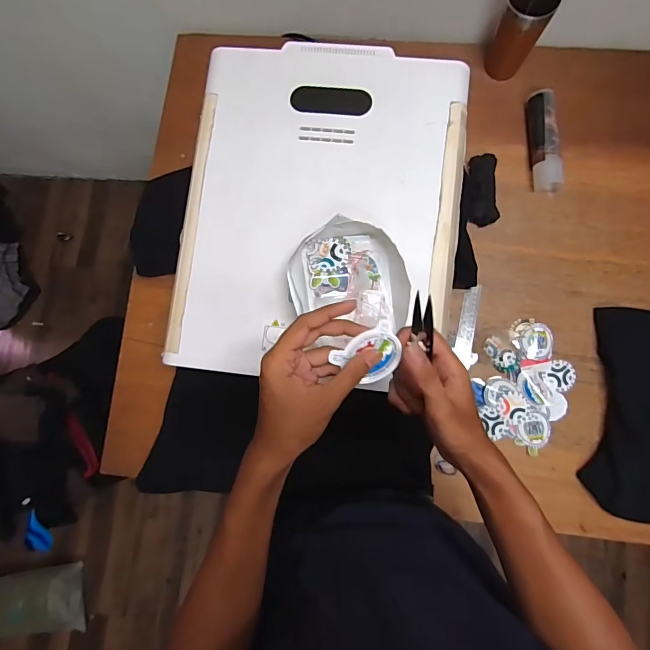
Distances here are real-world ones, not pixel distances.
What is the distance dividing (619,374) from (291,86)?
0.723 metres

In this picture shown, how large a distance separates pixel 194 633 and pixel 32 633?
161.5 centimetres

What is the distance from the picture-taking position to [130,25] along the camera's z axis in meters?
1.734

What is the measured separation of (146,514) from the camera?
4.866 feet

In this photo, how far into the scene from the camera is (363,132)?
59.3 centimetres

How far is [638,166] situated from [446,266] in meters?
0.477

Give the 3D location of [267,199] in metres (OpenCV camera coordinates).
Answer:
(-0.087, -0.188, 0.597)

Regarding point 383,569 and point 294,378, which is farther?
point 383,569

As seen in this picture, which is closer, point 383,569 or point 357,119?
point 383,569

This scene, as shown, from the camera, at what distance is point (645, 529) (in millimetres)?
671

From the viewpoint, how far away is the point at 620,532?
65.8cm

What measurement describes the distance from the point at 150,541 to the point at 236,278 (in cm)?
136.3

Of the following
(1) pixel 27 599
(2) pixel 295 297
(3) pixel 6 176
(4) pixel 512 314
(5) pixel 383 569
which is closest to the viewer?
(5) pixel 383 569

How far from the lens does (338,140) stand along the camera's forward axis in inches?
23.42

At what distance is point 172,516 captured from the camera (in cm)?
148.0

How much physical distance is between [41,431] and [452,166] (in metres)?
0.905

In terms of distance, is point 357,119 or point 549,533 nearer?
point 549,533

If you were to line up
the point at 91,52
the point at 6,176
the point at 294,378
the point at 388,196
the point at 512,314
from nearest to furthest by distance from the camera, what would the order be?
the point at 294,378, the point at 388,196, the point at 512,314, the point at 91,52, the point at 6,176

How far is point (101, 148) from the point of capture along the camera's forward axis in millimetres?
1866

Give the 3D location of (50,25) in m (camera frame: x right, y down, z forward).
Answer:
(-1.091, -1.194, 1.580)

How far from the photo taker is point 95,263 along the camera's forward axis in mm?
1666

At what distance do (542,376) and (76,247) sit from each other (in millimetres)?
1785

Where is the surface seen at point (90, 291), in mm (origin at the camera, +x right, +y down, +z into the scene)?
(-990, -143, 1675)
